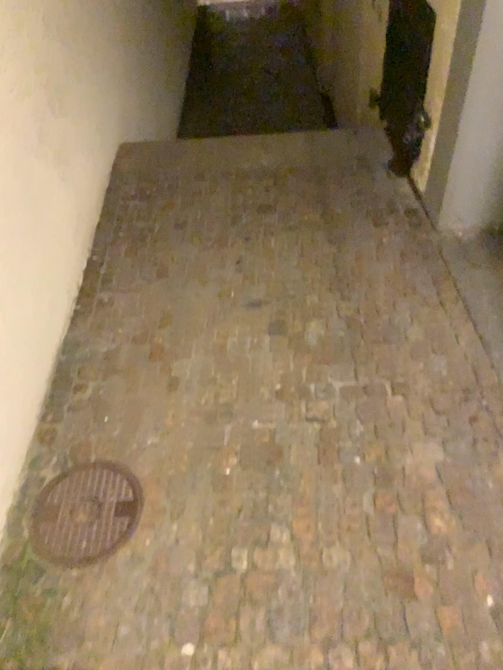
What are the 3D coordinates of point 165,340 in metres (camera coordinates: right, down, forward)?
(-0.28, 0.04, 1.82)

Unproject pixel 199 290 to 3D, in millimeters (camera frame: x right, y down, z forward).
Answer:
(-184, -135, 1979)

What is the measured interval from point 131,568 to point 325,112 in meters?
4.32

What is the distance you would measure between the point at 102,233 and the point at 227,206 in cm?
53

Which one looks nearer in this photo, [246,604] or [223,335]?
[246,604]

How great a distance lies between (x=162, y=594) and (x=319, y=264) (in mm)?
1221

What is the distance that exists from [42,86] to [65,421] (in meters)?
1.08

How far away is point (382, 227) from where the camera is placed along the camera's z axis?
7.05 ft

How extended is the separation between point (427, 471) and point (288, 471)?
36 centimetres

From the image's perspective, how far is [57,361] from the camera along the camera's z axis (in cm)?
178

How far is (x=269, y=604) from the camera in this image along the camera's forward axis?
48.7 inches

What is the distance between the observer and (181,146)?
2.72m

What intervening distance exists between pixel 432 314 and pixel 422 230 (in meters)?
0.46

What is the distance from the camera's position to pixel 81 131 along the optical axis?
86.1 inches

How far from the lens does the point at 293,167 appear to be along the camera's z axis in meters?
2.52

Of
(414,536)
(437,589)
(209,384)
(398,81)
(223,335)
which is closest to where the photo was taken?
(437,589)

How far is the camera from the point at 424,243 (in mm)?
2055

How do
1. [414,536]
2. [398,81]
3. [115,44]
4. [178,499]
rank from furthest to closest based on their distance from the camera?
[115,44] → [398,81] → [178,499] → [414,536]

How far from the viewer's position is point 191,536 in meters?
1.36

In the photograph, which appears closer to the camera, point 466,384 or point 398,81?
point 466,384

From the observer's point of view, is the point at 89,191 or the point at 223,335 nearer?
the point at 223,335

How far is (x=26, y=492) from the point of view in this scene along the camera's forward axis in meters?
1.48

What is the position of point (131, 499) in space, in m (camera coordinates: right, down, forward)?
(-0.31, 0.45, 1.45)
